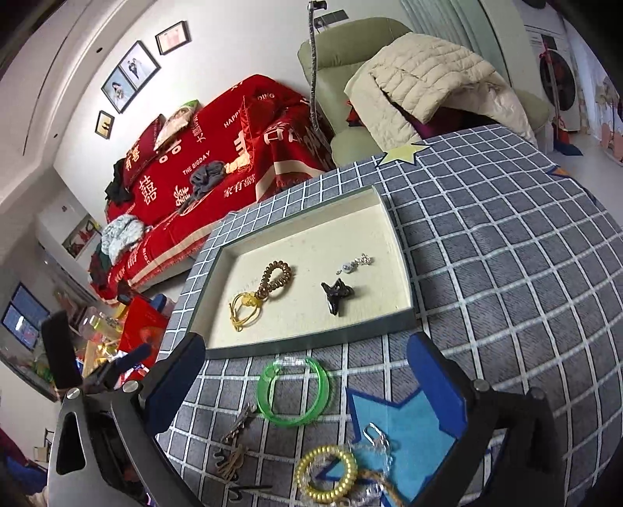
> quick q: the checked cloth at (506,242) under 3in from the cam?
No
> quick q: the tray at (312,345) under 13in from the cam?
Yes
> quick q: pixel (420,405) under 10in from the cam?
Yes
> quick q: pixel (328,461) under 3in from the cam?
No
> quick q: pixel (257,100) under 20in from the cam?
No
> quick q: pixel (453,440) under 2in from the cam?
No
> I need to know: is pixel (373,414) nearer the camera than pixel (278,155) is?
Yes
> What distance separates pixel (194,183) from the camera (inches)? Just the number.
53.1
